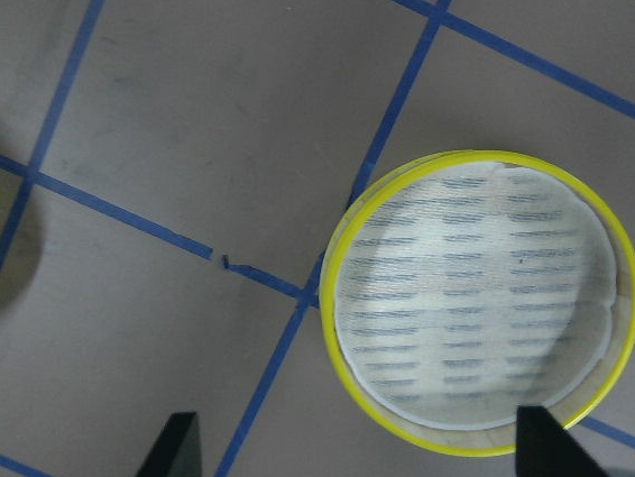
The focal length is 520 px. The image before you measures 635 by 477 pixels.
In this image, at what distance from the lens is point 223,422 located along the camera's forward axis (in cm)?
44.1

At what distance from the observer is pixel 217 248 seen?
41.6 centimetres

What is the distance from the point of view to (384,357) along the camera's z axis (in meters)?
0.41

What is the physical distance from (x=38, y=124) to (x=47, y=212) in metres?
0.07

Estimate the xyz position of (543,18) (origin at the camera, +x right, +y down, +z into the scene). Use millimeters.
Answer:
(171, -166, 386)

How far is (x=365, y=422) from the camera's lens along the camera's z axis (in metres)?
0.44

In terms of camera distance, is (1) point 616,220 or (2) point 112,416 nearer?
(1) point 616,220

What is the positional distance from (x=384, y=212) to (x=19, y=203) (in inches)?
11.28

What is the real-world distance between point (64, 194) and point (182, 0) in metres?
0.18

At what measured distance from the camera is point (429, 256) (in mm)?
396

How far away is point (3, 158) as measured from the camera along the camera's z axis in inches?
15.91

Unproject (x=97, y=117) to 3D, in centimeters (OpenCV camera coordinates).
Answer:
(-17.0, -9.4, 39.9)

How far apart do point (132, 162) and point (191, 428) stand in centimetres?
31.0

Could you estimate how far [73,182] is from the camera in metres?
0.41

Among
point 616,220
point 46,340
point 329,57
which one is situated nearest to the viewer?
point 616,220

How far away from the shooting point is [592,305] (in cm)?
39.5

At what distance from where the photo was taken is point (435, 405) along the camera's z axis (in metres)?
0.41

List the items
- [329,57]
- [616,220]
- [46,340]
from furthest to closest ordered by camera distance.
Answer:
[46,340] > [329,57] > [616,220]

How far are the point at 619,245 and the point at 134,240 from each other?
1.184 ft

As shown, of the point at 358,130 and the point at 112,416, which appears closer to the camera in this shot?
the point at 358,130

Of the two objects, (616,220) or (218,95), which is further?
(218,95)

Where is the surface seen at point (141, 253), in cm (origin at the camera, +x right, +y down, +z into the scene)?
(-14.1, 1.2, 41.6)

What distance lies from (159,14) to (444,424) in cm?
38.4
